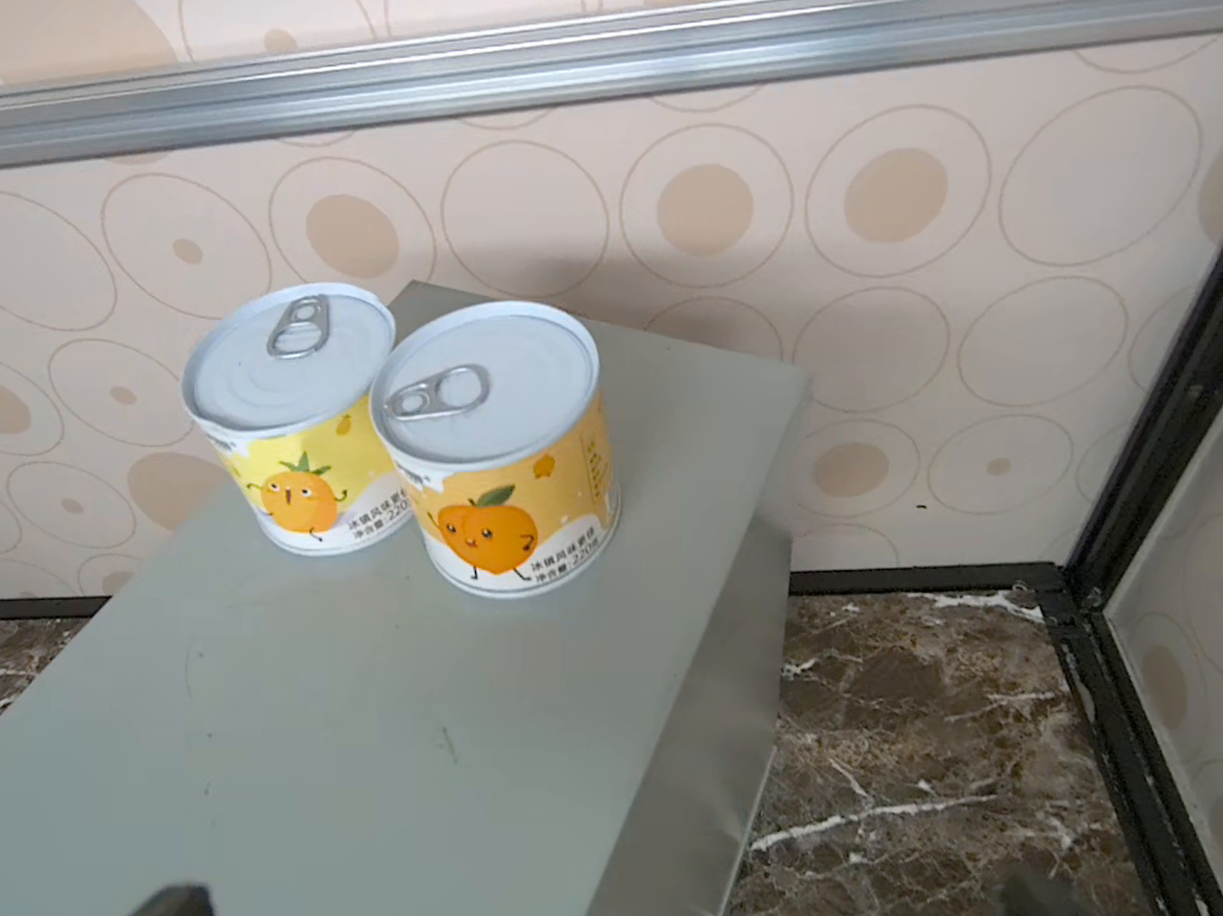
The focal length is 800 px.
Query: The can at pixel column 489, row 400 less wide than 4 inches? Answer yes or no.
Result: Yes
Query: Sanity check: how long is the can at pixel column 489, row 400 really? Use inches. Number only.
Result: 3.8
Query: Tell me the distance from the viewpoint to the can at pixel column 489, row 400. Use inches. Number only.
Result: 10.0
